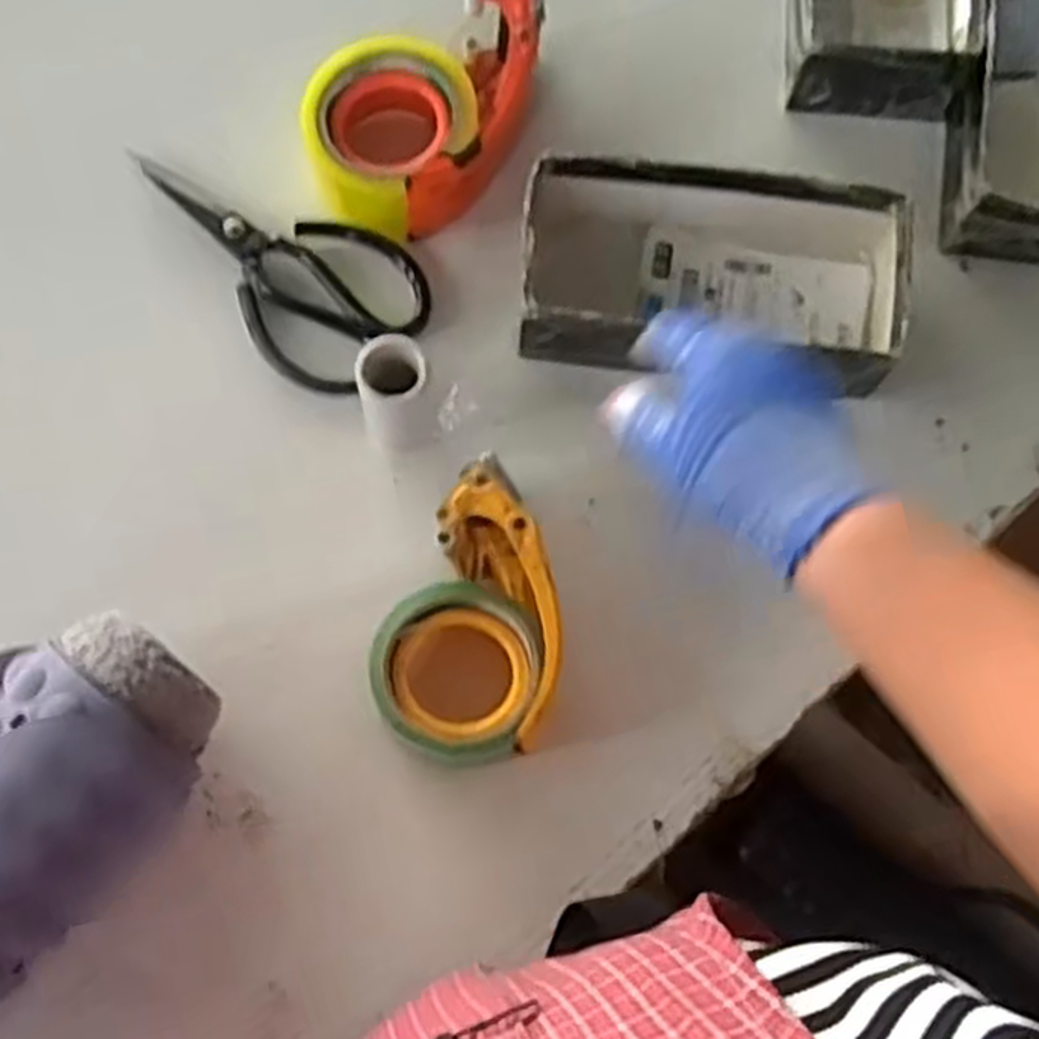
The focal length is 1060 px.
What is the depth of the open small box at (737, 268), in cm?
61.4
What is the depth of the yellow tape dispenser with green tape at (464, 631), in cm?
57.4
